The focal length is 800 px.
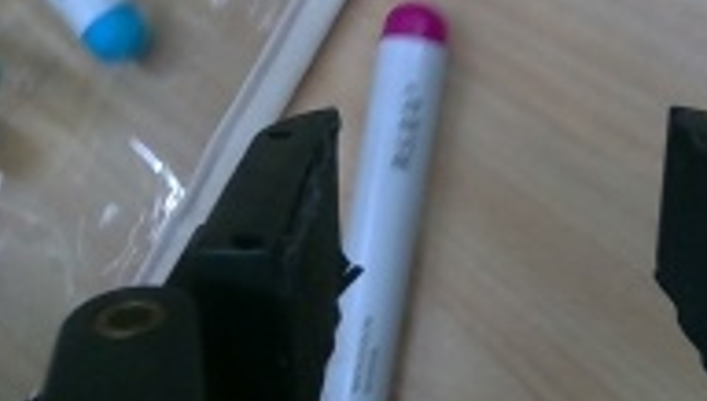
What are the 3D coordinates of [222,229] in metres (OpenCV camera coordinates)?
(-0.012, 0.003, 0.077)

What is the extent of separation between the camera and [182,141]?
0.192 metres

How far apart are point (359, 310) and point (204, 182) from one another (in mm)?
47

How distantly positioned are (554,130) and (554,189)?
1.3 centimetres

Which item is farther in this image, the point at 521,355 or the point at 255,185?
the point at 521,355

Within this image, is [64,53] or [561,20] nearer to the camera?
[561,20]

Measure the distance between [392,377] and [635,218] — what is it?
2.41 inches

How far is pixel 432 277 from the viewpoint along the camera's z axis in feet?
0.582

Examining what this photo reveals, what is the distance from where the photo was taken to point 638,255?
16.8 centimetres

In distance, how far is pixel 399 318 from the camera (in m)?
0.170

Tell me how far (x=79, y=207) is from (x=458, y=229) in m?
0.090

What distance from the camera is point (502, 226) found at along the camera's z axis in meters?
0.174

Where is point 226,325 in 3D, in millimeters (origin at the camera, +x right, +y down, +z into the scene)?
(-11, 11, 76)

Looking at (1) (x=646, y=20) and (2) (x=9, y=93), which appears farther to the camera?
(2) (x=9, y=93)

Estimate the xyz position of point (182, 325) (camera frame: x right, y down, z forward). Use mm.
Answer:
(-14, 10, 70)

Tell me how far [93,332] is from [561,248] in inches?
4.75

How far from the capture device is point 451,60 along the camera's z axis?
17.8 cm

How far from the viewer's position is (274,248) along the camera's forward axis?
7.4cm

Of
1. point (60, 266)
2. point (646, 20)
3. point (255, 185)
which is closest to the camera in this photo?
point (255, 185)

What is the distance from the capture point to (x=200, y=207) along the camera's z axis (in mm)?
185

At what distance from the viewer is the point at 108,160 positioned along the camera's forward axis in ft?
0.643

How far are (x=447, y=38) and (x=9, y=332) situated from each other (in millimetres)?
123

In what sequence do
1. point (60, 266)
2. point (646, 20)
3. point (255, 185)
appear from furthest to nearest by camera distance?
point (60, 266), point (646, 20), point (255, 185)
